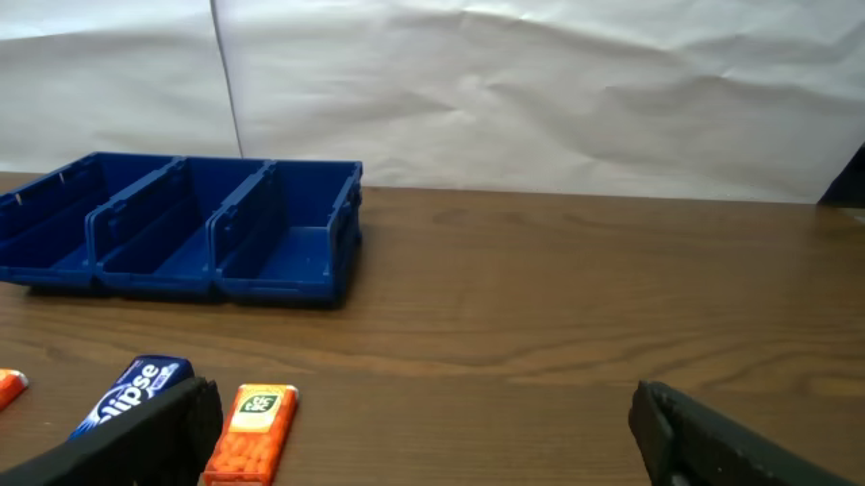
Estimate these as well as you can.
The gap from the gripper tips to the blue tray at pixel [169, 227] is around 44 centimetres.
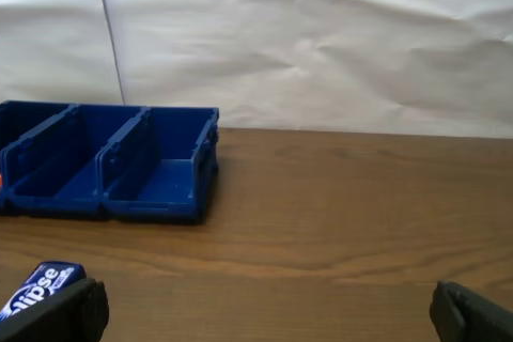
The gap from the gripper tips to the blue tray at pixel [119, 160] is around 33 centimetres.
